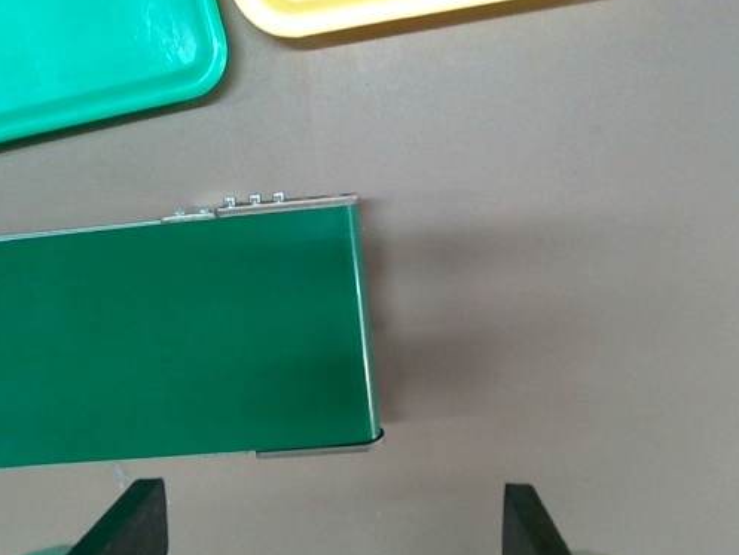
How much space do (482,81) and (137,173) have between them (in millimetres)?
241

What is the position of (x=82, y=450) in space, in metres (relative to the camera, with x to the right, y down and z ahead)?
(-0.185, 0.111, 0.370)

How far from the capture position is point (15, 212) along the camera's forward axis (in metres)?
0.408

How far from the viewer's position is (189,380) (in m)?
0.356

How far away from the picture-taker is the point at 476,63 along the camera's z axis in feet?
1.220

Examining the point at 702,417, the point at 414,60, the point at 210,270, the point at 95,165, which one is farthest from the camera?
the point at 702,417

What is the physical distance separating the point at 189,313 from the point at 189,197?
0.096 m

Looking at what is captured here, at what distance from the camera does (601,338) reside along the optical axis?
413 millimetres

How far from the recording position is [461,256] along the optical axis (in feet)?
1.321

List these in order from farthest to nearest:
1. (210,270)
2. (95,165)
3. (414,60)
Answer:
(95,165), (414,60), (210,270)

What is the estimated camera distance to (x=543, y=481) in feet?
1.452

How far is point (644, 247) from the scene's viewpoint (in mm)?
396

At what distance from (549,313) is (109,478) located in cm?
36.6

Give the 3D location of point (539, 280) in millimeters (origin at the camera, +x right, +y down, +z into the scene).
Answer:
(120, 2, 404)

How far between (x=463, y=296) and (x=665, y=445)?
0.647ft

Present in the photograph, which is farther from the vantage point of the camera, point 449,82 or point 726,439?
point 726,439

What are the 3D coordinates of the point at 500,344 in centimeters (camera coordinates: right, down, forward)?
(9.5, 4.9, 41.7)

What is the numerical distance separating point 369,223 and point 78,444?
9.40 inches

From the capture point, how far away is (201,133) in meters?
0.390

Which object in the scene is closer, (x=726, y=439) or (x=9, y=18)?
(x=9, y=18)

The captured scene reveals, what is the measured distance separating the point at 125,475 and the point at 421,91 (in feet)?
1.209

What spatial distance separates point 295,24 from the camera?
0.346 metres

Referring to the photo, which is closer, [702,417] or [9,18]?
[9,18]
